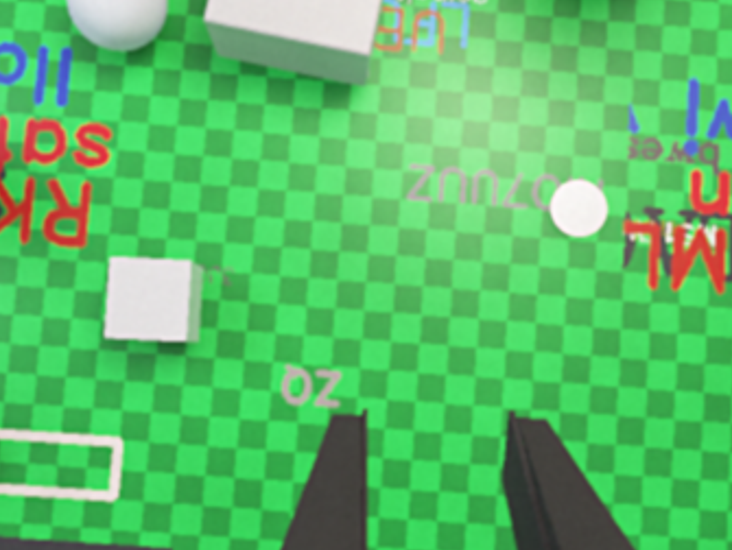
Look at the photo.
<question>How far apart are the spot at pixel <164, 145> and the cube at <154, 300> in real space, point to point?
(1) 7.5 cm
(2) 16.4 cm</question>
<answer>1</answer>
<question>depth of the coin at <577, 208>
(1) 78.2 cm
(2) 36.8 cm</question>
<answer>2</answer>
<question>distance camera the cube at <154, 300>
(1) 173.6 cm
(2) 33.0 cm
(3) 99.8 cm
(4) 57.3 cm</question>
<answer>2</answer>
<question>Length of the straight line joining the coin at <577, 208> and the spot at pixel <359, 116>?
(1) 1.7 cm
(2) 10.2 cm
(3) 5.6 cm
(4) 3.1 cm</question>
<answer>2</answer>
<question>Compute the depth of the spot at pixel <339, 60> in camera coordinates.
(1) 119.6 cm
(2) 223.6 cm
(3) 64.0 cm
(4) 34.2 cm</question>
<answer>4</answer>
